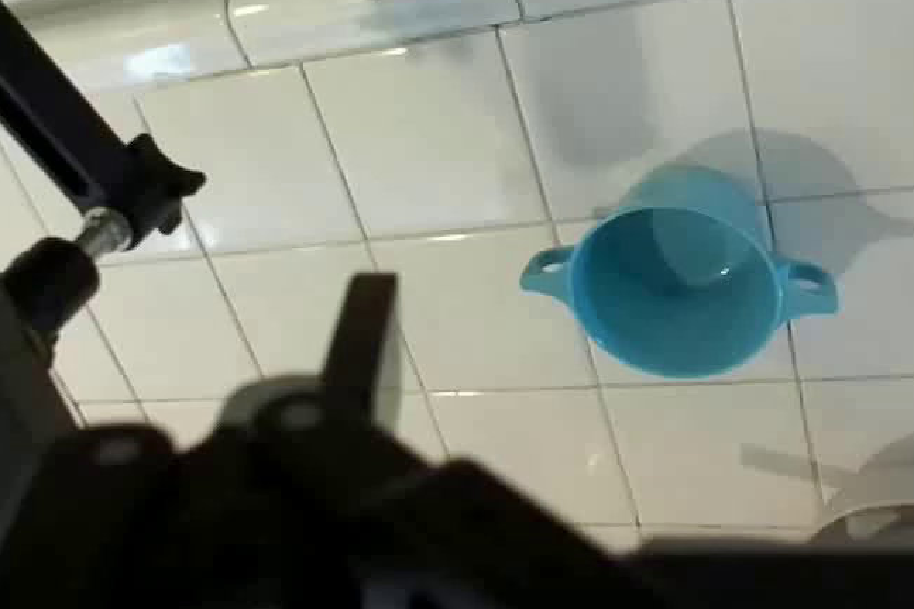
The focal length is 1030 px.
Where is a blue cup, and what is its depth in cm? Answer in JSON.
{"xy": [674, 284], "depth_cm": 53.4}
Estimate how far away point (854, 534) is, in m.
0.545
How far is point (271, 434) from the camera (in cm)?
11.2
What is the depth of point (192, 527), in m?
0.110
